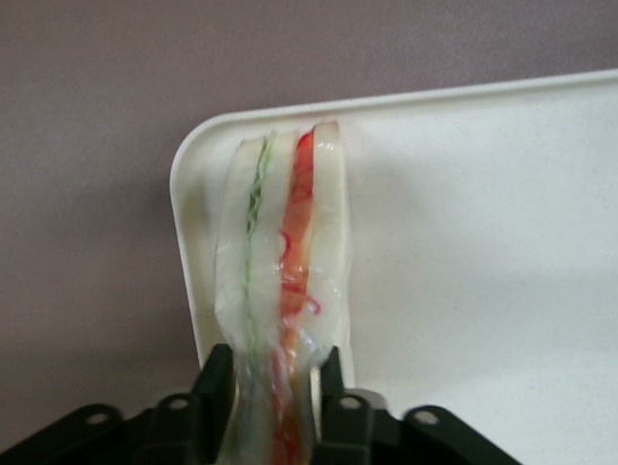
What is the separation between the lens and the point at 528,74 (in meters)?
0.184

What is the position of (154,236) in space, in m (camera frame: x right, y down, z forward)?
(-0.079, 0.002, 0.226)

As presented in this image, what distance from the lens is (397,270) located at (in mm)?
208

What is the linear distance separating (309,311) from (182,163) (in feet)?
0.351

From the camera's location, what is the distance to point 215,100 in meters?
0.206

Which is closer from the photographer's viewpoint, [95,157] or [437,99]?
[437,99]

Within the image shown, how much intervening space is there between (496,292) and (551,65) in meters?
0.101

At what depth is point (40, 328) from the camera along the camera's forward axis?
0.813 ft

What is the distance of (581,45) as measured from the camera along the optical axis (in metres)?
0.179

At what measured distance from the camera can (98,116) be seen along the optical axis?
216 mm

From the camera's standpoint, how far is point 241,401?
0.142 metres

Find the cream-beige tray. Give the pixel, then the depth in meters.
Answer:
[512,242], 0.200 meters

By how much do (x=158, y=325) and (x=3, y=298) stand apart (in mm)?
92

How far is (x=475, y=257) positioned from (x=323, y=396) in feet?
0.370

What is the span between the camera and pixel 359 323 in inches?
8.50

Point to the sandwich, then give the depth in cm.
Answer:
[282,266], 14.8 cm

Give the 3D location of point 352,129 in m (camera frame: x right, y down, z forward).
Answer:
(0.019, -0.046, 0.197)

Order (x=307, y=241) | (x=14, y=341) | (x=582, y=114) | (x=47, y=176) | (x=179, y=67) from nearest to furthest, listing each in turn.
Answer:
(x=307, y=241) < (x=582, y=114) < (x=179, y=67) < (x=47, y=176) < (x=14, y=341)
